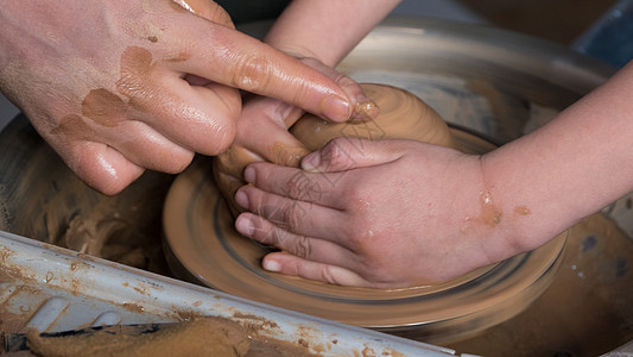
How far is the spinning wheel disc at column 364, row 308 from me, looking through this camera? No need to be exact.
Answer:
roughly 0.51 meters
